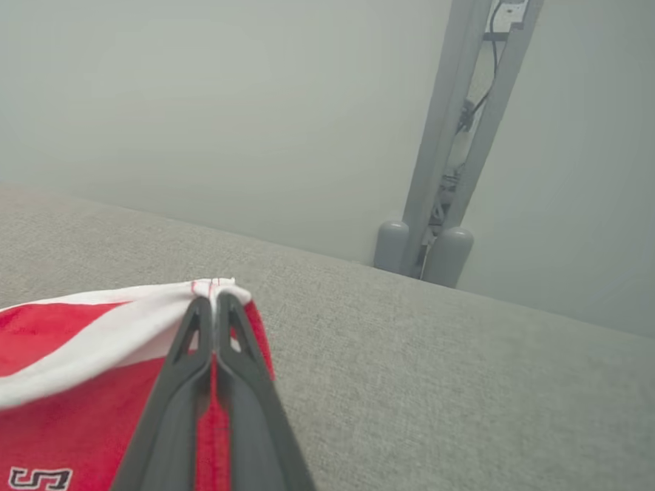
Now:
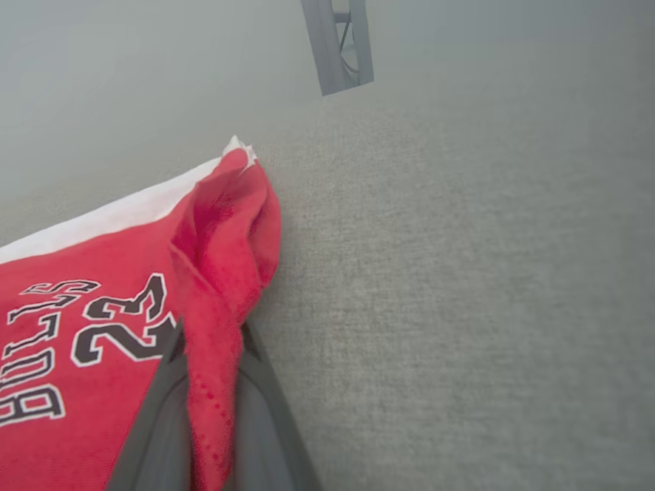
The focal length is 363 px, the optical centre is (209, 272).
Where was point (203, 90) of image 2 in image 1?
[288, 157]
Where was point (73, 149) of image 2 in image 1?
[140, 146]
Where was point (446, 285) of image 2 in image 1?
out of view
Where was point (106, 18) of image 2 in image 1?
[223, 49]
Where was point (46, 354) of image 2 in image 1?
out of view
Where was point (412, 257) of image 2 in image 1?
out of view
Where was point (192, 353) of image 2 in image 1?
moved
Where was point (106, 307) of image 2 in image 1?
out of view
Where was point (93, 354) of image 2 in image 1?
out of view
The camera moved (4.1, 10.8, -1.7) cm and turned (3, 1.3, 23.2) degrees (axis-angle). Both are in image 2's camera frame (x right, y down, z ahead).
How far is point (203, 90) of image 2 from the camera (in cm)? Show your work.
Match in image 1: (288, 157)
Lens distortion: small
Corrected for the turn = (288, 157) rotated by (-3, -1.3, -23.2) degrees = (232, 158)
Disparity in y = 158 − 90 = 68 px
Pixels from centre = 158 − 272 = -114 px
Depth = (focal length × move down − pixels from centre × move ahead) ÷ disparity = (363 × 10.8 − (-114) × (-1.7)) ÷ 68 = (3920.4 − 193.8) ÷ 68 = 3726.6 ÷ 68 = 54.8 cm
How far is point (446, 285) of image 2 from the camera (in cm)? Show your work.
Match in image 1: out of view, so can't triangulate
Estimated depth ≈ 10.5 cm
